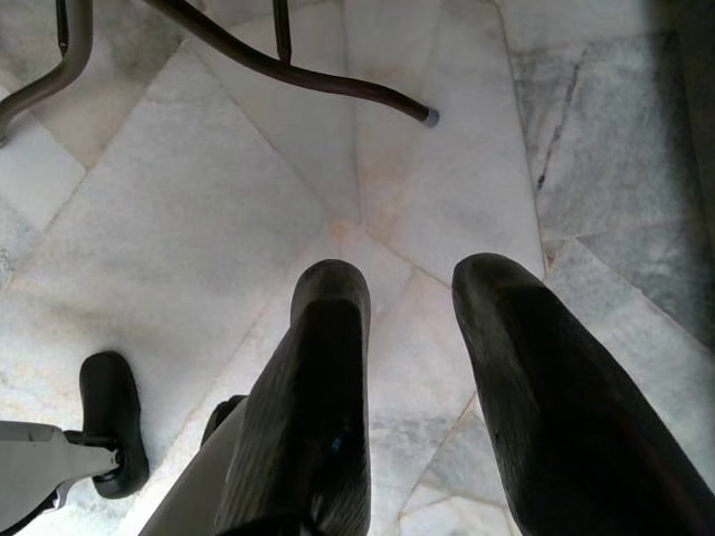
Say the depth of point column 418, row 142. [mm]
642
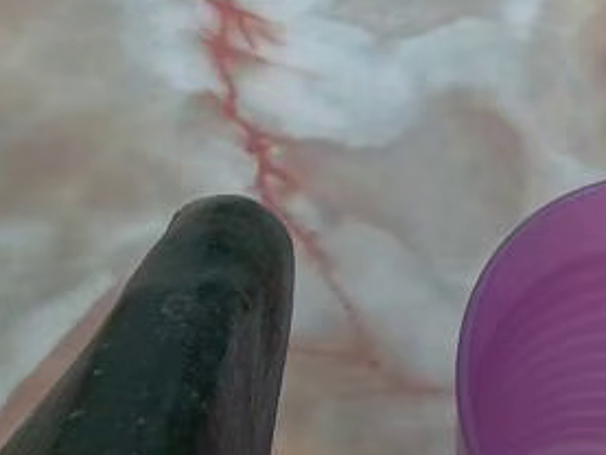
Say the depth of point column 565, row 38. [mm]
270
